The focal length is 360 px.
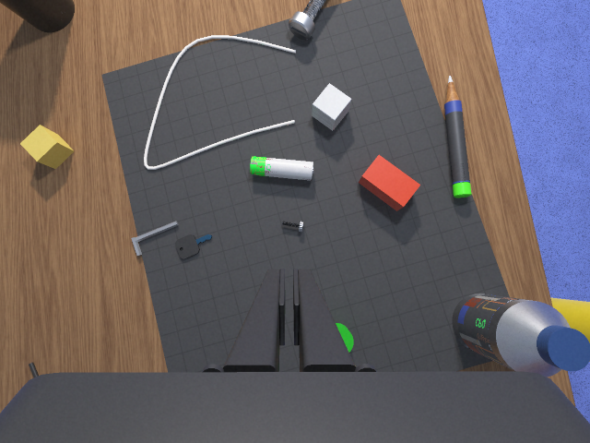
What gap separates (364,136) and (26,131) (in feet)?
1.361

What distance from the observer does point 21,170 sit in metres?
0.434

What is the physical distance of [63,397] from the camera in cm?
6.7

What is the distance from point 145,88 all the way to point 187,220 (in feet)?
0.574

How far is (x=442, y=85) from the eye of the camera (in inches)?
16.96

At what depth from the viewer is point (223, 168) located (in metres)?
0.425

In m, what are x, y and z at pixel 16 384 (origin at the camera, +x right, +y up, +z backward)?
(-0.314, -0.183, -0.401)

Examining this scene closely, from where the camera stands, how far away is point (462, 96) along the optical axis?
16.86 inches

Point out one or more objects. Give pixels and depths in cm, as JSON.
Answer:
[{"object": "marker", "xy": [456, 143], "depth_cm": 40.2}, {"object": "hex key", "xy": [150, 234], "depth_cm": 41.2}, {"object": "bolt", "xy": [294, 224], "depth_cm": 40.6}, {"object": "bottle", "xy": [520, 334], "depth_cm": 28.8}, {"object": "block", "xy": [389, 183], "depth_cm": 38.7}, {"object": "battery", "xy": [281, 168], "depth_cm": 40.1}]

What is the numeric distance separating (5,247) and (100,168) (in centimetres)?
14.6

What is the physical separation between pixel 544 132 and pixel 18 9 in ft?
4.189

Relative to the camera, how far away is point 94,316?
16.07 inches

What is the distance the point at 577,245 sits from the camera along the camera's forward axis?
105.8 cm

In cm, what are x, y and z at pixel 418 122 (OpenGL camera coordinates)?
(14.3, 11.6, -42.5)

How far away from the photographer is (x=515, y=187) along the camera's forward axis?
0.412 m
